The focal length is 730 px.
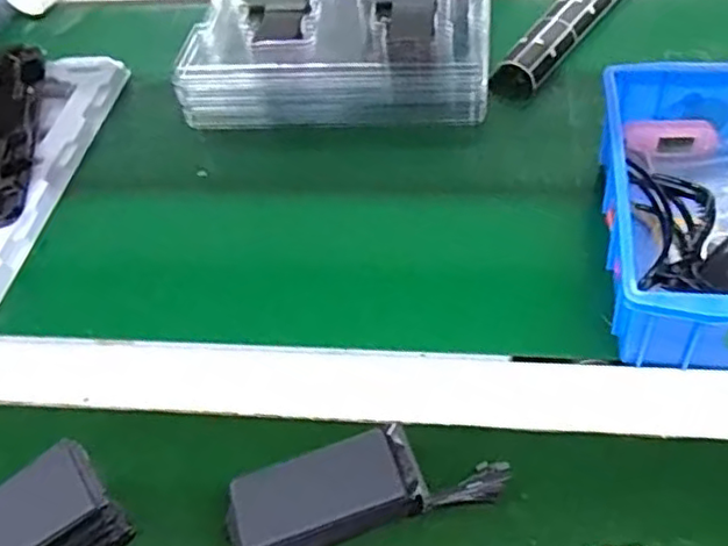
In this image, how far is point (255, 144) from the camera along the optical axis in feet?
1.99

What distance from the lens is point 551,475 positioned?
347 mm

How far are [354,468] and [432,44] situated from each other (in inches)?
13.84

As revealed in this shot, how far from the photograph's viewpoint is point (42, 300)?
1.929 feet

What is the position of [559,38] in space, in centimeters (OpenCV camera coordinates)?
(15.6, -18.7, 56.5)

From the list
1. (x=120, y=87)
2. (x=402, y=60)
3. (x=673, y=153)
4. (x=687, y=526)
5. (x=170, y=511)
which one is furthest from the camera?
(x=120, y=87)

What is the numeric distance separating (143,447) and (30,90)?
35.4 cm

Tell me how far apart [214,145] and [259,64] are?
0.265ft

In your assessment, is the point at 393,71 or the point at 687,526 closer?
the point at 687,526

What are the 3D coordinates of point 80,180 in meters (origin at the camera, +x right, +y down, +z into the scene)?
(-0.210, -0.069, 0.550)

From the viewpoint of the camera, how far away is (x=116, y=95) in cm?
61.1

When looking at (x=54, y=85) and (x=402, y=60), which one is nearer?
(x=402, y=60)

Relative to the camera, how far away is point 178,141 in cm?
58.5

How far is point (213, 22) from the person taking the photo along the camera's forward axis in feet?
1.95

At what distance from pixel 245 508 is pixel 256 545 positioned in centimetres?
1.7

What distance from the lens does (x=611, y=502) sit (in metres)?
0.34

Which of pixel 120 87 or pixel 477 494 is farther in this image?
pixel 120 87

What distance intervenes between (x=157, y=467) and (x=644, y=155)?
352 millimetres

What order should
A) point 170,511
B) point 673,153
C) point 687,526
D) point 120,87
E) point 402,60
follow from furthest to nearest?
point 120,87
point 402,60
point 673,153
point 170,511
point 687,526

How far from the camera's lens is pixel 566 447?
0.35 metres

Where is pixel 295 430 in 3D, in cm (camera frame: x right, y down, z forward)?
(-3.5, 8.1, 38.1)

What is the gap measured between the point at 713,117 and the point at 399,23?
241 millimetres

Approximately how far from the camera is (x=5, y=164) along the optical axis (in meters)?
0.53
